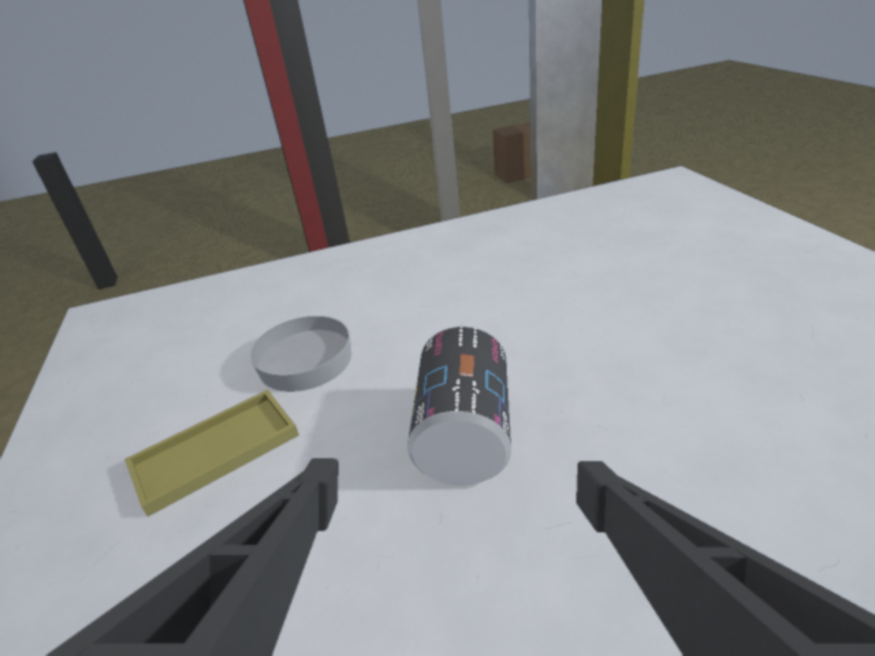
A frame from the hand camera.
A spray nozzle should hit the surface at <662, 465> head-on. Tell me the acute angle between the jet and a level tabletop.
90 degrees
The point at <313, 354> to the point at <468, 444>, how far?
237 millimetres
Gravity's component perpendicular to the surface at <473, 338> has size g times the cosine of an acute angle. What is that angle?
19 degrees
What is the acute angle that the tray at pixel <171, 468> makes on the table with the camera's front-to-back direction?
58 degrees
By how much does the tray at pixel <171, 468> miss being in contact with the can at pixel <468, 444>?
107 millimetres
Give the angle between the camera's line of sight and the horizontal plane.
34 degrees
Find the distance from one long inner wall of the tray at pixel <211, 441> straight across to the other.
55 millimetres
